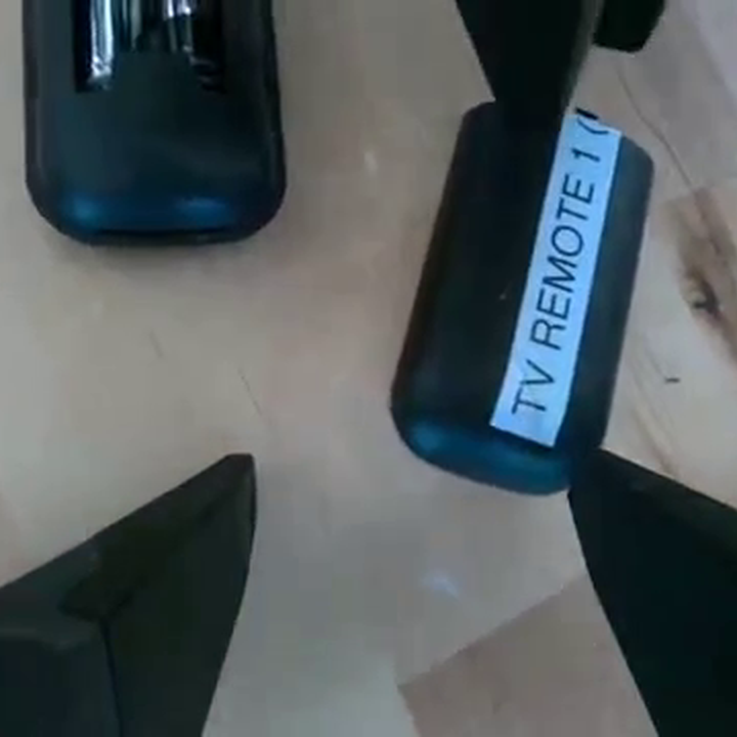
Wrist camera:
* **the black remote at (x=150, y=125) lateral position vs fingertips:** left by 4.4 cm
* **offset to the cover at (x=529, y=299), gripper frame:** right by 1.8 cm, up by 2.6 cm, forward by 1.8 cm
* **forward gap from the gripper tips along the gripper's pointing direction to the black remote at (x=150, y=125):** 1.6 cm
